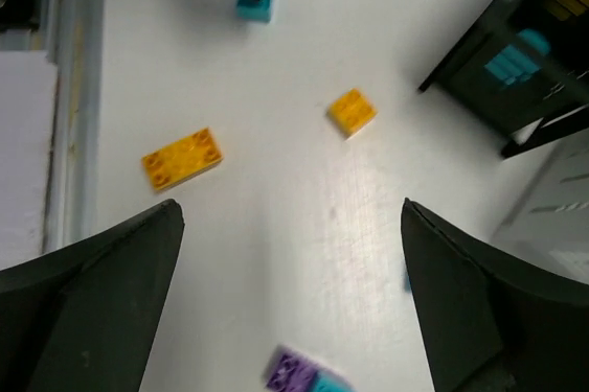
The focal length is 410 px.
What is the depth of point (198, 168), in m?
0.352
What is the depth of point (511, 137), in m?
0.385
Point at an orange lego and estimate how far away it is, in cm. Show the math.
Location: (194, 154)
Opposite edges: (148, 176), (215, 144)
Apparent size = √((215 − 148)² + (176 − 144)²) = 74 px
Physical size ≈ 6.2 cm
Depth = focal length × physical size / apparent size = 410 × 6.2 / 74 = 34.4 cm
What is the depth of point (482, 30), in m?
0.279
